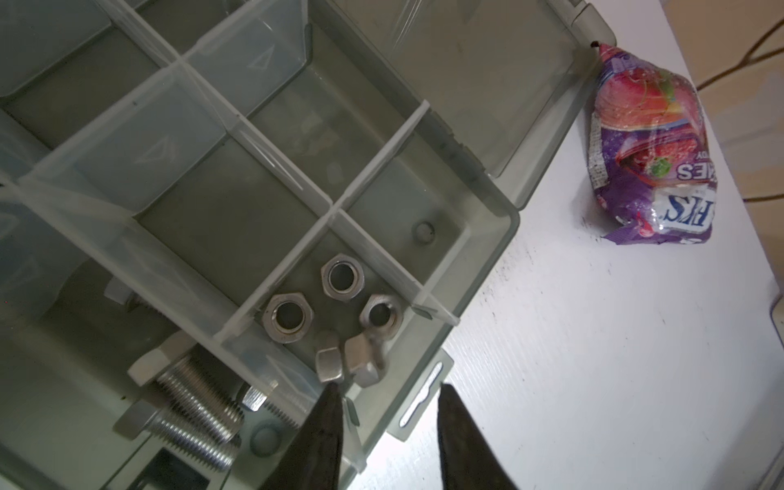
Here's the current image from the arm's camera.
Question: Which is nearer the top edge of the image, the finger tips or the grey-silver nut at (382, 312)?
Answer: The grey-silver nut at (382, 312)

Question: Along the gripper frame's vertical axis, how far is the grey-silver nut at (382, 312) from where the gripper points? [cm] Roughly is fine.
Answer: 2cm down

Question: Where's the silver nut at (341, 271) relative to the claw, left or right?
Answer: Left

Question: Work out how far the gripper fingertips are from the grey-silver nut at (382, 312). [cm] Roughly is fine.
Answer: 7cm

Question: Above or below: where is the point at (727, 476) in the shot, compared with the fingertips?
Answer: Below

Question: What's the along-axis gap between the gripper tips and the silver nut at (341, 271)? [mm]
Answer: 77mm

